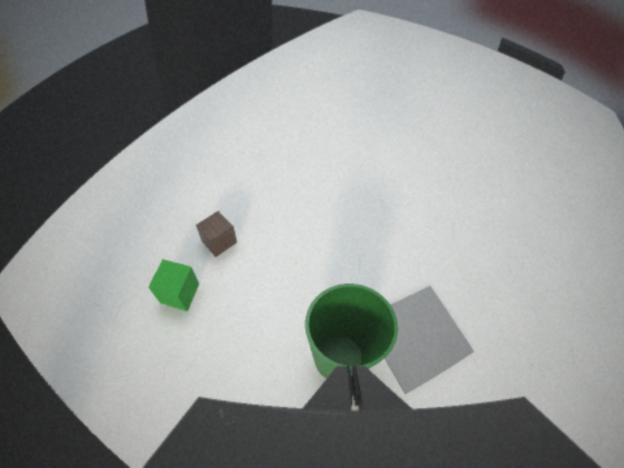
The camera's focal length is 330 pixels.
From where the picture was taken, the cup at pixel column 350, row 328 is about 31.5 centimeters away.
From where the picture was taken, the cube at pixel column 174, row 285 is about 32.2 centimeters away.
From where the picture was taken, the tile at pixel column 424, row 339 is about 33.1 centimeters away.
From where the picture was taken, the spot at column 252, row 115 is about 57.9 centimeters away.
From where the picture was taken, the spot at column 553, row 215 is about 46.2 centimeters away.
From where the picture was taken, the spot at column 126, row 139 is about 204.8 centimeters away.
